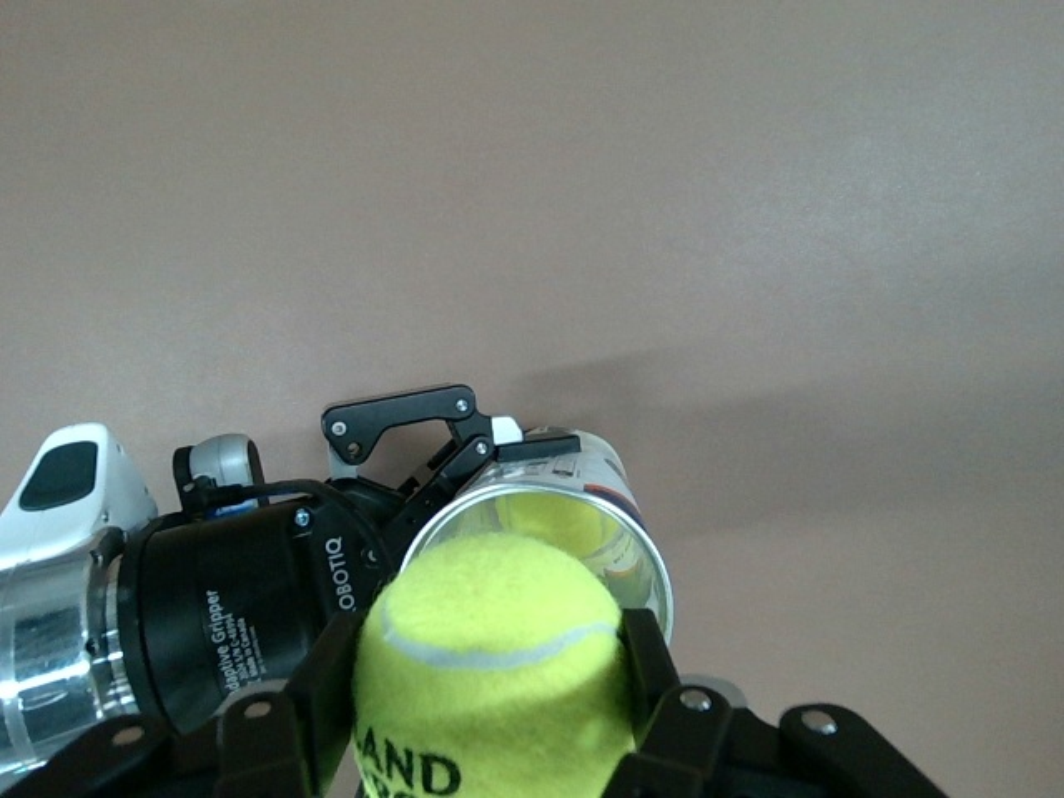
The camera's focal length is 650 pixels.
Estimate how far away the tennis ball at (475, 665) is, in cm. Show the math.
True span ≈ 5.6 cm
Endpoints: (354, 665), (625, 665)
Span in the image = 625 - 354 = 271 px
Depth = focal length × true span / span in the image = 650 × 5.6 / 271 = 13.4 cm
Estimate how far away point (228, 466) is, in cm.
27.5
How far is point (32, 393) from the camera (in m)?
0.405
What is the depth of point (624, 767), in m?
0.089
